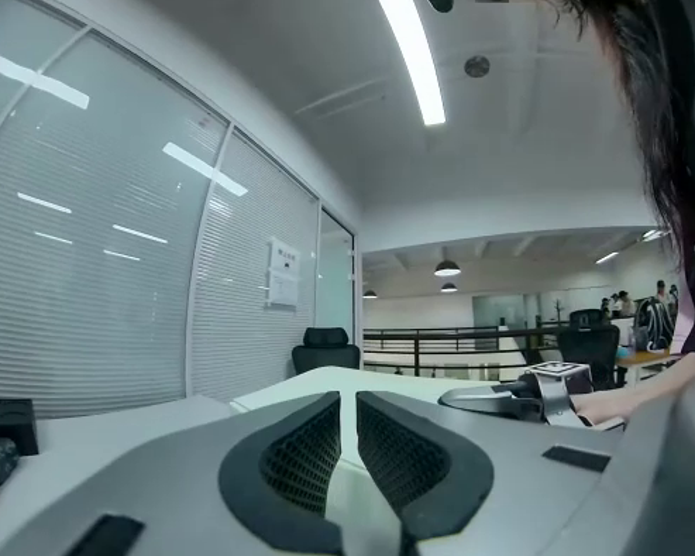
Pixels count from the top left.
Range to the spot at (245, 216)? About 1.22 m.
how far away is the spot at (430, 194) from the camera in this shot About 2.54 m.
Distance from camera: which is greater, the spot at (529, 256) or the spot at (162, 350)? The spot at (529, 256).
